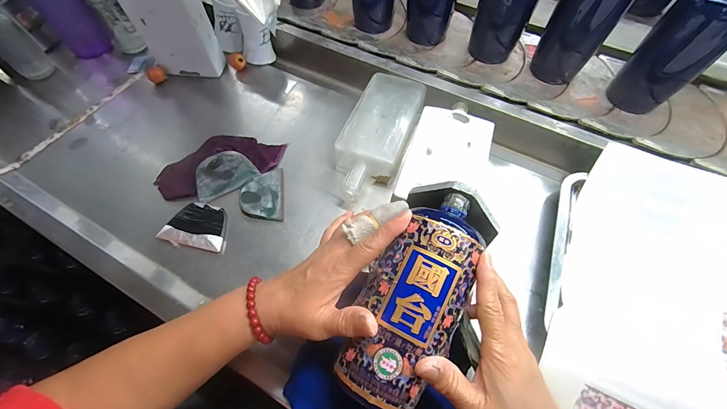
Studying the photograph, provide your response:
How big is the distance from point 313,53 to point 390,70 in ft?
0.56

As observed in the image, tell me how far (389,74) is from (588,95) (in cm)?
32.1

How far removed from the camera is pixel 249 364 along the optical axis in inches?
14.40

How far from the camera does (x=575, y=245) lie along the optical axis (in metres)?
0.39

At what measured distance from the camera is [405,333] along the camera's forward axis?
24.0 centimetres

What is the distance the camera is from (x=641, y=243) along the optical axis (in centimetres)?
39.5

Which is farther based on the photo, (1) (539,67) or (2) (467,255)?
(1) (539,67)

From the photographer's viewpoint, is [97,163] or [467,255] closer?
[467,255]

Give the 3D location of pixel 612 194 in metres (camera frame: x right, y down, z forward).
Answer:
(0.331, -0.014, 0.419)

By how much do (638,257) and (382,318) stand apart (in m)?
0.35

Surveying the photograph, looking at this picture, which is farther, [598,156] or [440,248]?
[598,156]

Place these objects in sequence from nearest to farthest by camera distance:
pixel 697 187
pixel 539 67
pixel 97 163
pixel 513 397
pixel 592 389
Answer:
pixel 513 397 < pixel 592 389 < pixel 697 187 < pixel 97 163 < pixel 539 67

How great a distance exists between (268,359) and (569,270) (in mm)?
380

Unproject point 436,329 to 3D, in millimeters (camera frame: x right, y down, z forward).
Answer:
(57, 97, 245)

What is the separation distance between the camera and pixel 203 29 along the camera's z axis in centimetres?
50.4

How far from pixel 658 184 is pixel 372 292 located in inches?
16.64

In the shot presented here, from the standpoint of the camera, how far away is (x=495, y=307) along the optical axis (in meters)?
0.25

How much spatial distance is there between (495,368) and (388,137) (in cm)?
30.7

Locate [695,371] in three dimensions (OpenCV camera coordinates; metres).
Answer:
(0.336, 0.169, 0.319)

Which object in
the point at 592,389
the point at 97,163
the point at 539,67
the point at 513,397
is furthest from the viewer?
the point at 539,67

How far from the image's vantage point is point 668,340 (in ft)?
1.11

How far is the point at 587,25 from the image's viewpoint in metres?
0.44

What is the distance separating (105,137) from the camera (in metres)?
0.49
